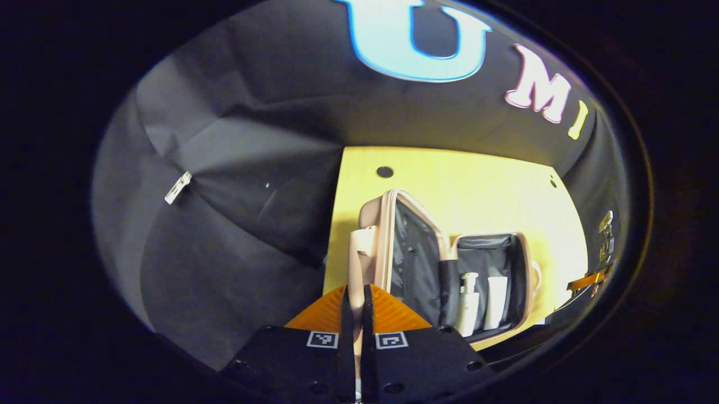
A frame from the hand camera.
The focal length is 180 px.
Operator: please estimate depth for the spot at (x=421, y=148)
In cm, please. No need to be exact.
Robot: 51
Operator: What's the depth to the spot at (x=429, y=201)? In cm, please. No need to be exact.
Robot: 41
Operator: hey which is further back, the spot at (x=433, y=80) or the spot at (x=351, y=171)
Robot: spot at (x=351, y=171)
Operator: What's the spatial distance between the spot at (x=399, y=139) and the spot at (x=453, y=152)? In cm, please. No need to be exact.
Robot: 19
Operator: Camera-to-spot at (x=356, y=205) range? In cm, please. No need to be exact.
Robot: 41
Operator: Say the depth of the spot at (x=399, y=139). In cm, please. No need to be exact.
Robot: 48
